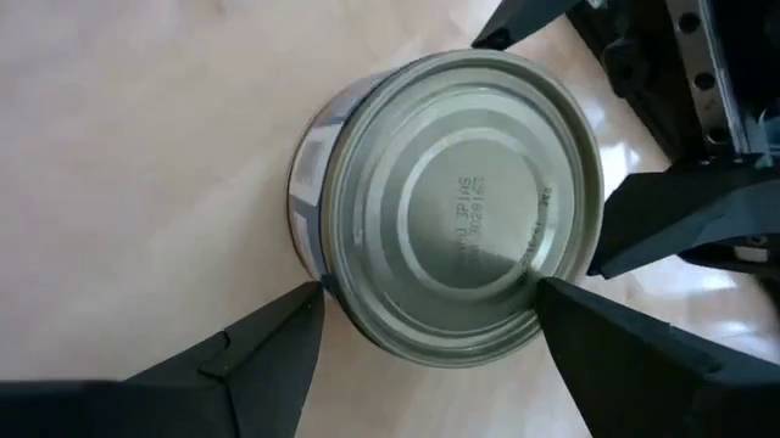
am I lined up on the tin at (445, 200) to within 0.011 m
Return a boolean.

false

